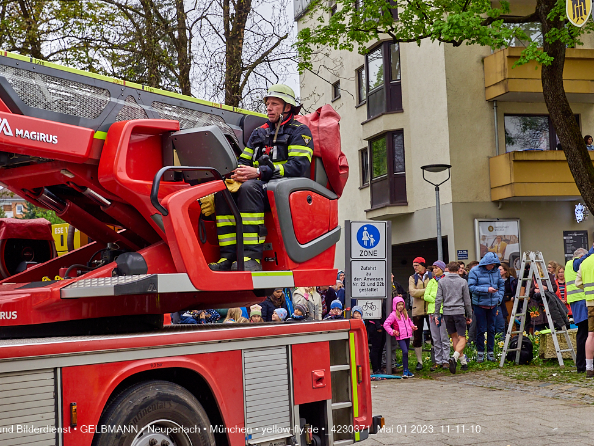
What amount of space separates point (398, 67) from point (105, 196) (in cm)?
2108

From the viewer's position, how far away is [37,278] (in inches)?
229

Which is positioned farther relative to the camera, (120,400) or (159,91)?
(159,91)

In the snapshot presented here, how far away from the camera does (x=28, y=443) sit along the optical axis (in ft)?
13.0

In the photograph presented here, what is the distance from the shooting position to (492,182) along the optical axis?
22.6m

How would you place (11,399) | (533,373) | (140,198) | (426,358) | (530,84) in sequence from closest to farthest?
1. (11,399)
2. (140,198)
3. (533,373)
4. (426,358)
5. (530,84)

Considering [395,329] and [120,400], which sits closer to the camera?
[120,400]

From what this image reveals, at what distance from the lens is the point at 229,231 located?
579cm

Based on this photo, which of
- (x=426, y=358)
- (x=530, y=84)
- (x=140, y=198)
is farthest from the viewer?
(x=530, y=84)

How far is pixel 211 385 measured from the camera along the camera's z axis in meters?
4.96

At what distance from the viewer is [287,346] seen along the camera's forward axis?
18.1 ft

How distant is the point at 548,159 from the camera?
856 inches

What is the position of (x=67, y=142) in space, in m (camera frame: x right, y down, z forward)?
(-1.59, -0.56, 4.96)

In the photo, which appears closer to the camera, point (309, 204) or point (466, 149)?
point (309, 204)

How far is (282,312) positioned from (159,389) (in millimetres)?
7520

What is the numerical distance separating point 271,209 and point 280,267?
500 millimetres

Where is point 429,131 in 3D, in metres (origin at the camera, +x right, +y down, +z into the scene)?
(4.35, -3.00, 23.54)

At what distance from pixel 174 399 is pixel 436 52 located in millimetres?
20039

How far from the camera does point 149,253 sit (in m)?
5.38

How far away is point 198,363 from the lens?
4905 millimetres

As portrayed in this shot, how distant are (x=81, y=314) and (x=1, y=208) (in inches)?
1762

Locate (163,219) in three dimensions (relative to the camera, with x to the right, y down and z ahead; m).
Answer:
(-0.99, -0.03, 5.31)

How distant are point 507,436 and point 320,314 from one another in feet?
22.4
